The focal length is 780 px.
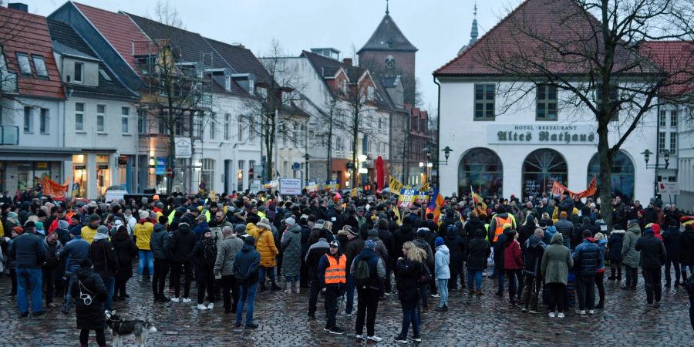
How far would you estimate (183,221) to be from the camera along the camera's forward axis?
15227mm

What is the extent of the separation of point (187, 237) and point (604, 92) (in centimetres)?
1415

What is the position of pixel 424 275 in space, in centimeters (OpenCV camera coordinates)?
(122, 160, 1227)

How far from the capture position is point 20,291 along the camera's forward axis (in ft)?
45.0

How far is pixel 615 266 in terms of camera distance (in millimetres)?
19375

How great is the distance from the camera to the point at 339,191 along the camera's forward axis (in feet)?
131

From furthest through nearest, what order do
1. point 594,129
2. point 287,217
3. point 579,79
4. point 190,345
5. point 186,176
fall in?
1. point 186,176
2. point 594,129
3. point 579,79
4. point 287,217
5. point 190,345

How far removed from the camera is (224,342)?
1202 cm

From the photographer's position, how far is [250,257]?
41.8ft

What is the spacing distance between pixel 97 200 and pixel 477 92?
763 inches

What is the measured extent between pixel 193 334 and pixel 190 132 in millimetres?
35906

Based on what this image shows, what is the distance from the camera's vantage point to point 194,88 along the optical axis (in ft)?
147

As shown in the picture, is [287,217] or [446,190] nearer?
[287,217]

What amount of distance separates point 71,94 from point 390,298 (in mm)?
28176

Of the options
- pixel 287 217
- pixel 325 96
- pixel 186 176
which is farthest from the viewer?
pixel 325 96

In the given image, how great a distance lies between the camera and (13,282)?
15898mm

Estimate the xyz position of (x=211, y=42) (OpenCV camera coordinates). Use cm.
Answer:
(-1011, -982, 5838)

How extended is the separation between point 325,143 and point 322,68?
43.5ft

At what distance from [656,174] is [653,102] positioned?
359cm

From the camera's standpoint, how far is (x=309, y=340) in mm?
12328

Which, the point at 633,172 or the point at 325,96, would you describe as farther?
the point at 325,96

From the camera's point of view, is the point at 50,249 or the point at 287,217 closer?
the point at 50,249

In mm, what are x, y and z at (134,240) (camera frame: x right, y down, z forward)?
(-4963, 1576, 18250)
